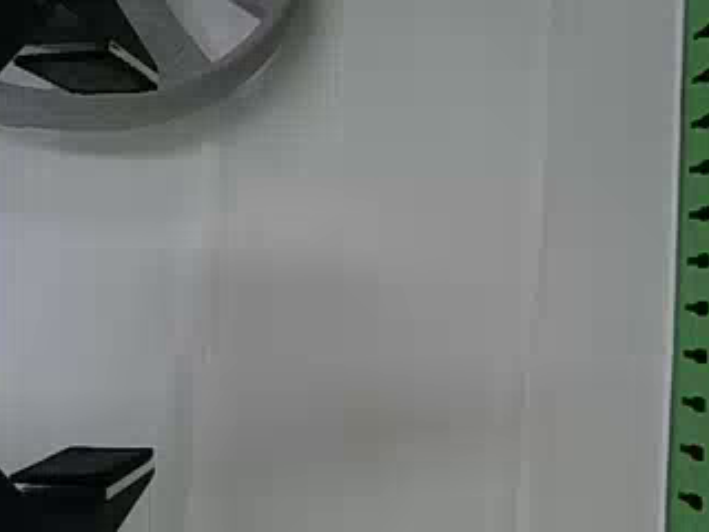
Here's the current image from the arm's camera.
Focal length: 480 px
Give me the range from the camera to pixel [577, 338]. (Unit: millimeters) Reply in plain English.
Measured from the camera, pixel [577, 338] is 440 mm away.
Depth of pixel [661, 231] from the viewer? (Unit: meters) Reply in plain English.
Seen from the camera, pixel [661, 231] lies at a depth of 0.489 m.
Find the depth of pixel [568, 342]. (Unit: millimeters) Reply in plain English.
Along the camera's viewing axis, pixel [568, 342] is 436 mm out.
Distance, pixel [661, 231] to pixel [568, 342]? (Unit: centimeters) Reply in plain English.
Pixel [661, 231] and pixel [568, 342] sit about 17.7 cm from each other.
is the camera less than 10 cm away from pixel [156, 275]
no
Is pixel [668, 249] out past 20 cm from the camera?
yes
